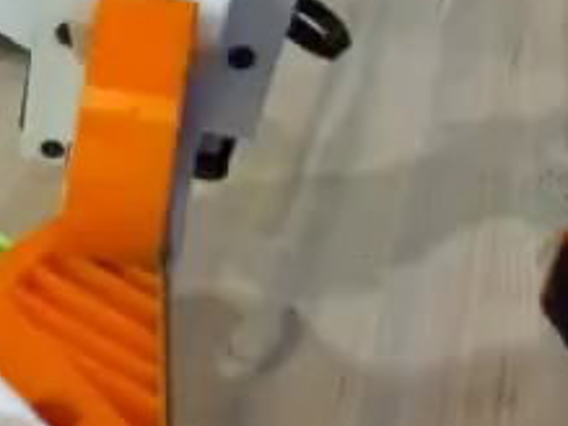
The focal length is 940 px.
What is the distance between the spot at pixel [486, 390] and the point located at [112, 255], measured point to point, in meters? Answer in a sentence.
The 3D distance between the spot at pixel [486, 390] and the point located at [112, 255] comes to 0.262 m.
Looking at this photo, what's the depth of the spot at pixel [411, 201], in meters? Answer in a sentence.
The scene depth at the spot at pixel [411, 201] is 0.517 m.
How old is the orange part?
The photo can't tell me how old the orange part is.
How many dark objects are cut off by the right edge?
There is one dark object at the right edge.
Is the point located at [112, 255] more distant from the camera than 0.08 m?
Yes.
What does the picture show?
A blurry close view of an orange and grey-white gripper part over a pale, wood-like surface with shadows on it, with a dark object at the right edge.
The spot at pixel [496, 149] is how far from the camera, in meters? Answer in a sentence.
The spot at pixel [496, 149] is at a depth of 0.574 m.
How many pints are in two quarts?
There are four pints in two quarts.
